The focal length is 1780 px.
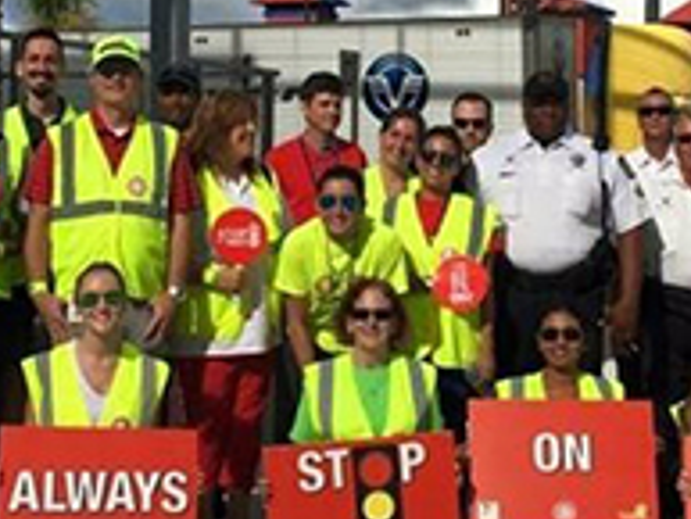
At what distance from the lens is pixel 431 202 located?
6793mm

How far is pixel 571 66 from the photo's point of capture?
21260 mm

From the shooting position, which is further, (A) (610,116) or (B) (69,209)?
(A) (610,116)

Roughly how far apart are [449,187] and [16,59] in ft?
8.09

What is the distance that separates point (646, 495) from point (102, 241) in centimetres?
212

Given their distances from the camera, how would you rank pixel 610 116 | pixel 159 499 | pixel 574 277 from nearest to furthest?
pixel 159 499 < pixel 574 277 < pixel 610 116

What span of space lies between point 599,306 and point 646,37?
15.3m

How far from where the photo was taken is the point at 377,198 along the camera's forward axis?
7192mm

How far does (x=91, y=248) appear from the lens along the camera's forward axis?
6.35m

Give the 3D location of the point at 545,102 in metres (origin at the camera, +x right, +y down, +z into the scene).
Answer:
(0.79, -0.62, 7.02)

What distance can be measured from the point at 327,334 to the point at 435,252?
52 centimetres

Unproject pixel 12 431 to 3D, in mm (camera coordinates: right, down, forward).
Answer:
(-1097, 567, 5857)

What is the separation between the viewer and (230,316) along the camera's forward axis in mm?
6787

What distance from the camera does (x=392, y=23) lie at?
72.3 ft

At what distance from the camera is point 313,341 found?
669 centimetres

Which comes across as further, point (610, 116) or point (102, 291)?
point (610, 116)

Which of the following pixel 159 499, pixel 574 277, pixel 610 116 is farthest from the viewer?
pixel 610 116

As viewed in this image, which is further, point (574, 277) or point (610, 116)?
point (610, 116)

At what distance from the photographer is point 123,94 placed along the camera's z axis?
6.36m

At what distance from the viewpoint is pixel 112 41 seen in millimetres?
6750

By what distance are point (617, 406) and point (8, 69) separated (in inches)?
150

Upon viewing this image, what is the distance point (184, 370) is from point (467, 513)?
126 centimetres

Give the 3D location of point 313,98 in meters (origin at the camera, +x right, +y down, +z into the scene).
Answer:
(-0.13, -0.67, 7.43)
